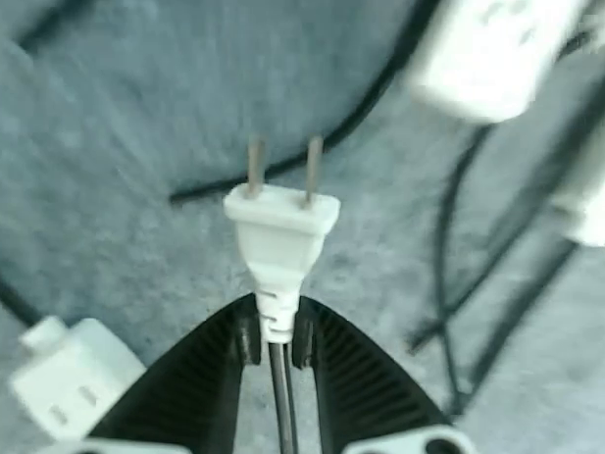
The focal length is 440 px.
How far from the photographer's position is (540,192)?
0.469 ft

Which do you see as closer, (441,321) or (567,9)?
(567,9)

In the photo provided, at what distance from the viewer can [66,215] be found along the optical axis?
139 mm

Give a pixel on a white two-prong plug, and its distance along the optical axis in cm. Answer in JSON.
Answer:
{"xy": [281, 222], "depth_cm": 10.1}

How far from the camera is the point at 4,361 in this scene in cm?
15.2

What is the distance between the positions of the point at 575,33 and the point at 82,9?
135mm

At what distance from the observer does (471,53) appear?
0.366ft

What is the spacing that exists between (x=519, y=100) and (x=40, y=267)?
0.494 ft

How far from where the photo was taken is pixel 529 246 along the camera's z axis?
0.15 metres

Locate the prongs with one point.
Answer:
(312, 168)

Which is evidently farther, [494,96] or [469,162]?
[469,162]

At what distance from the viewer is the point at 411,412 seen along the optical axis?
85mm

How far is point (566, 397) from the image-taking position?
16.7cm

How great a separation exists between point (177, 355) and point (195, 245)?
0.05m

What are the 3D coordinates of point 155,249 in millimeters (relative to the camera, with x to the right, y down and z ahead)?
(-47, 7, 143)

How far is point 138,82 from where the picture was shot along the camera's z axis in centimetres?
12.8

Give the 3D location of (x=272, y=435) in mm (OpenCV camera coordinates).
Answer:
(-11, 78, 165)

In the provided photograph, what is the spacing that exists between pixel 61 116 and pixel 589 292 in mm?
182
